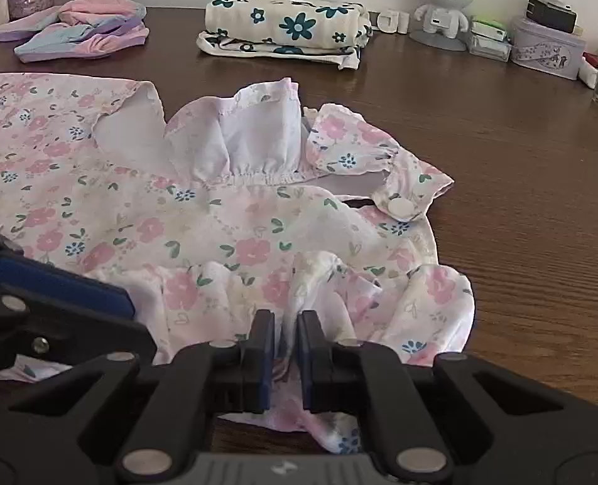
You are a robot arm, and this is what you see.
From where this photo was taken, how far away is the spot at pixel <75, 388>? Estimated at 0.079m.
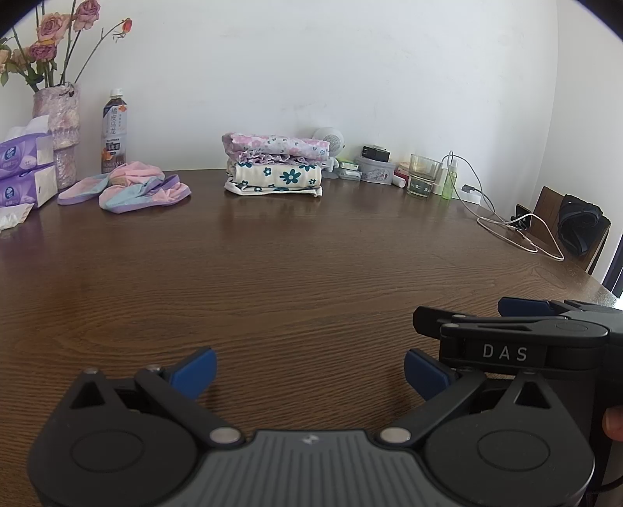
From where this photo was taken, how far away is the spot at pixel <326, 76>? Estimated at 0.629m.
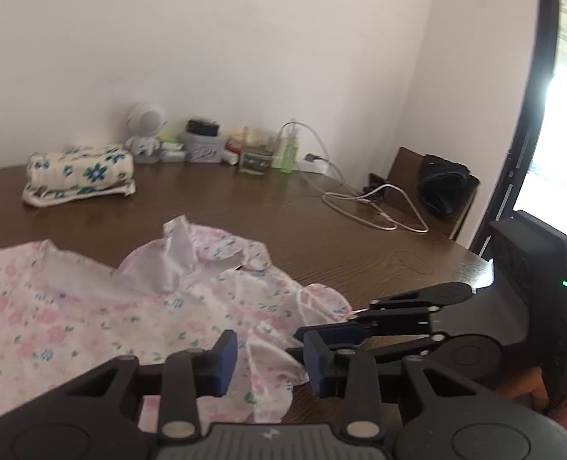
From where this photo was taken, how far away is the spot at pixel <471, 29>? Estimated at 1.164m.
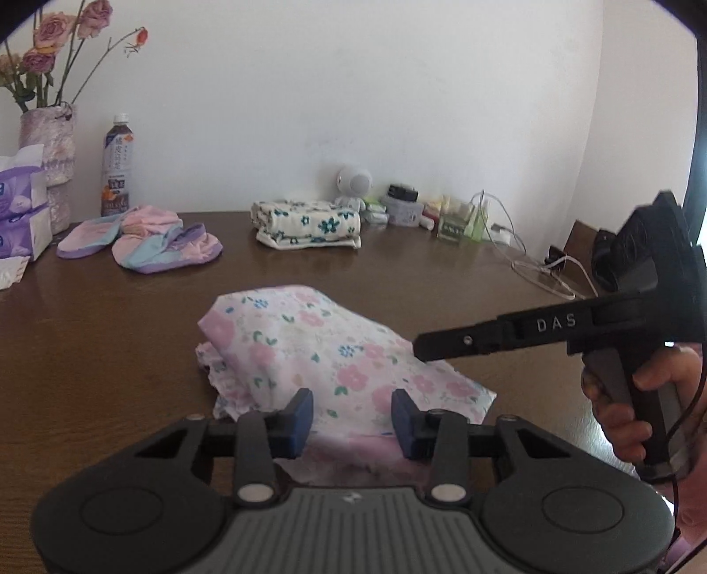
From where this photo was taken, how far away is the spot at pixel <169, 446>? Estimated at 0.076m.
